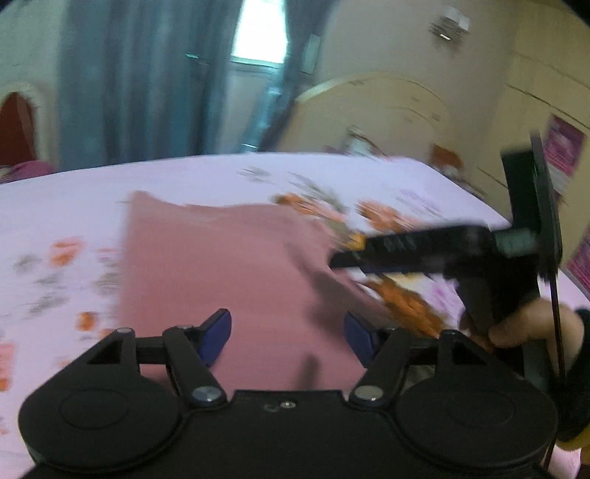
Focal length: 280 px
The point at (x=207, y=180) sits 45.7 cm from the camera.
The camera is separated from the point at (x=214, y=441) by 4.5 cm.
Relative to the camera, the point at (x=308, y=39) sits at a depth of 106.2 cm.
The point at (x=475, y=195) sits 205.1 cm from the camera.
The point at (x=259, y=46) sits 110.9 cm from the camera.
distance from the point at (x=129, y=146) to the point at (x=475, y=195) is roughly 263.3 cm
